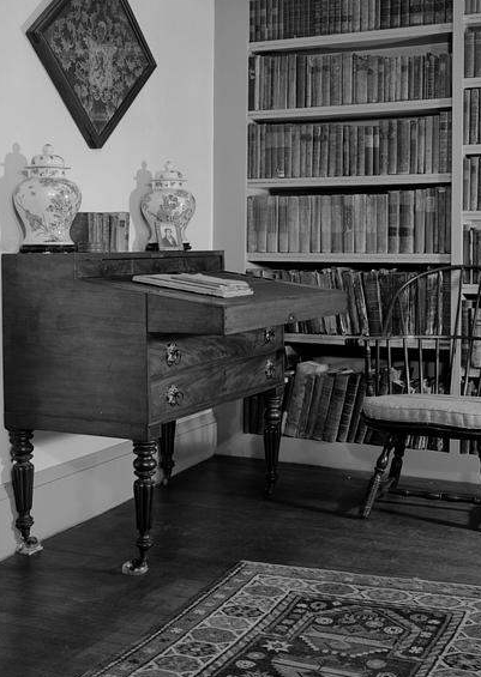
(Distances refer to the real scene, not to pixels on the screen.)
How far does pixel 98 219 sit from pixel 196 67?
1332mm

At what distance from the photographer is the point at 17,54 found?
3290 mm

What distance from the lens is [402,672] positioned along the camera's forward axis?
7.73 feet

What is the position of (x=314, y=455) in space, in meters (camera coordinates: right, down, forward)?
(0.36, 0.57, 4.56)

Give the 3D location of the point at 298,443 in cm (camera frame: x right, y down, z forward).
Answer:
(28, 52, 460)

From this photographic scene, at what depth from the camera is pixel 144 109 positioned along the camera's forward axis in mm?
4059

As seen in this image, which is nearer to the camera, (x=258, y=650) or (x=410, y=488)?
(x=258, y=650)

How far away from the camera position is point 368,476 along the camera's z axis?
14.4 feet

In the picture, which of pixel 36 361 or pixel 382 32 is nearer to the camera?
pixel 36 361

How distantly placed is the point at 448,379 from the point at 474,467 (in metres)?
0.42

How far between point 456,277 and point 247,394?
3.93ft

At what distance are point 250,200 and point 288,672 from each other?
275 cm

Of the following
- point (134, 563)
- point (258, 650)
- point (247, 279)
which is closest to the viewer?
point (258, 650)

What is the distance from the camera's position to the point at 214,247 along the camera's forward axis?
4761 millimetres

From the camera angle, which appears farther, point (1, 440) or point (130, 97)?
point (130, 97)

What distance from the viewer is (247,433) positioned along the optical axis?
476 centimetres

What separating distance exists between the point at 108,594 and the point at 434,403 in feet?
4.52

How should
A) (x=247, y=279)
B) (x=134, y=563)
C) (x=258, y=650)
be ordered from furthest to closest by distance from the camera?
(x=247, y=279) → (x=134, y=563) → (x=258, y=650)

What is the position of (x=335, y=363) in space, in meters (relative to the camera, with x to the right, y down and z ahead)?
(0.48, 0.13, 4.71)

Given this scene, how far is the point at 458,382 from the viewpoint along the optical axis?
423cm

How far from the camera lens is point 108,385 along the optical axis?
10.1 feet

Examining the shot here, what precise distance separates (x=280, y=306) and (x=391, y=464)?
1.22 m

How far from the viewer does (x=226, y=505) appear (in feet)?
12.7
